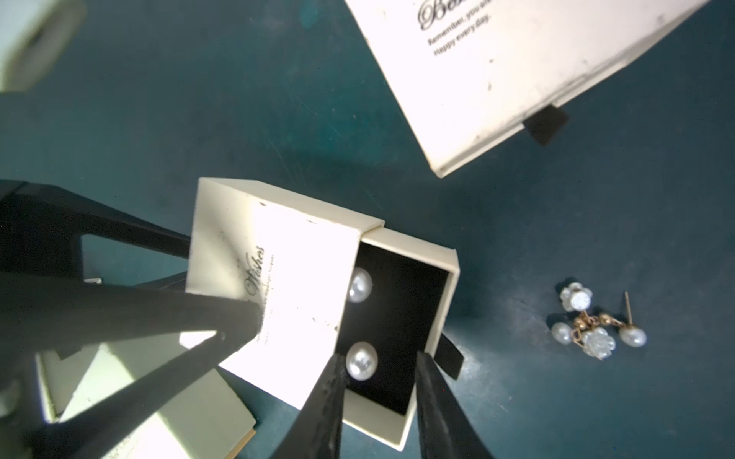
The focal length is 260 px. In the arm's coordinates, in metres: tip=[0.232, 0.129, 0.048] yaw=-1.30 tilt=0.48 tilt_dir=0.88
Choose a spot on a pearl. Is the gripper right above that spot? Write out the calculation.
Pearl: pixel (361, 360)
Spot straight below the gripper: (377, 358)
Gap right in the image ≈ -0.005 m
Gap up in the image ≈ -0.001 m
Image right, in the arm's axes = (cos(yaw), sin(yaw)) = (cos(-1.30), sin(-1.30)) = (0.267, -0.964)
Image up, in the arm's axes = (-sin(yaw), cos(yaw)) = (0.964, 0.267)
Move = gap right * image right + gap up * image up = -0.005 * (0.267, -0.964) + (-0.001) * (0.964, 0.267) = (-0.002, 0.005) m
Target = tip + move = (0.232, 0.129) + (-0.002, 0.005) = (0.230, 0.134) m
Distance to move = sqrt((-0.002)^2 + 0.005^2) = 0.005 m
Lined up (within 0.02 m)? 0.005 < 0.02, so yes
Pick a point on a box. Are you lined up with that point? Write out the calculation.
Box: pixel (279, 246)
Spot straight below the gripper: (377, 358)
Gap right in the image ≈ -0.039 m
Gap up in the image ≈ 0.042 m
Image right, in the arm's axes = (cos(yaw), sin(yaw)) = (cos(-1.30), sin(-1.30)) = (0.267, -0.964)
Image up, in the arm's axes = (-sin(yaw), cos(yaw)) = (0.964, 0.267)
Move = gap right * image right + gap up * image up = -0.039 * (0.267, -0.964) + 0.042 * (0.964, 0.267) = (0.030, 0.049) m
Target = tip + move = (0.232, 0.129) + (0.030, 0.049) = (0.262, 0.178) m
Distance to move = sqrt(0.030^2 + 0.049^2) = 0.057 m
Lined up (within 0.02 m)? 0.057 >= 0.02, so no
